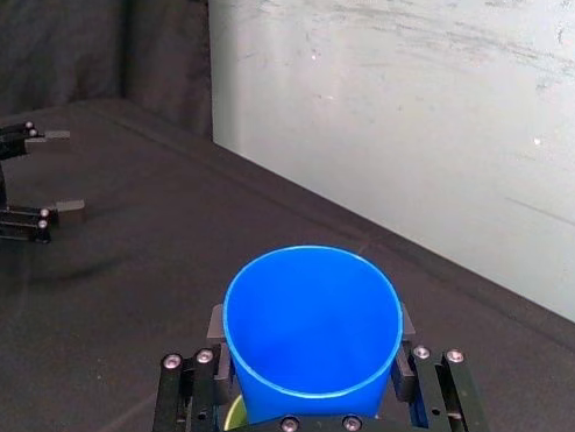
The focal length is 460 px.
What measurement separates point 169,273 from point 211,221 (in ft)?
0.295

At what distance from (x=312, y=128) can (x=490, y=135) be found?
1.125 feet

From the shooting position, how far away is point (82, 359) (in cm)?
31.8

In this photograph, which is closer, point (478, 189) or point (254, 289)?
point (254, 289)

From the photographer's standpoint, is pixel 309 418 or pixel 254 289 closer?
pixel 309 418

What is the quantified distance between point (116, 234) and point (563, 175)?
541 mm

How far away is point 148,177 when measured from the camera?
1.822ft

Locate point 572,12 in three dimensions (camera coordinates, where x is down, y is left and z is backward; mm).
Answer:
(-230, -321, -523)

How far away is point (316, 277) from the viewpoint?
0.598 feet

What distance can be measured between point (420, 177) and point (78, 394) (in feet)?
1.955

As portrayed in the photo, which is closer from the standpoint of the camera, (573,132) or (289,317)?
(289,317)

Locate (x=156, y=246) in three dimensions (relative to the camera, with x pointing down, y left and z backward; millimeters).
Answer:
(29, 126, -437)

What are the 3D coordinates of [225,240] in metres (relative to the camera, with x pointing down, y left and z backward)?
(0.024, 0.061, -0.450)

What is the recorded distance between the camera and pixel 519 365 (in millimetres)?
334

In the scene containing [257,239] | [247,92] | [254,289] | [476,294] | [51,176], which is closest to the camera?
[254,289]

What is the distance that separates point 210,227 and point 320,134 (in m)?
0.459

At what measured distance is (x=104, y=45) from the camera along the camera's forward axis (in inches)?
30.01

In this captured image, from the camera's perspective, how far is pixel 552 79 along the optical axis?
1.834 feet

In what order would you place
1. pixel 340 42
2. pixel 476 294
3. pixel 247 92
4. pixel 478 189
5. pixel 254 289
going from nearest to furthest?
pixel 254 289
pixel 476 294
pixel 478 189
pixel 340 42
pixel 247 92

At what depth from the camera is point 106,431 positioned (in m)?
0.273

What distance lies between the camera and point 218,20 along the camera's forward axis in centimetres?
97.8

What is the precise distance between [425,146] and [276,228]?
35.4cm

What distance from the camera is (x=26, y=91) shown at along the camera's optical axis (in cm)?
71.5
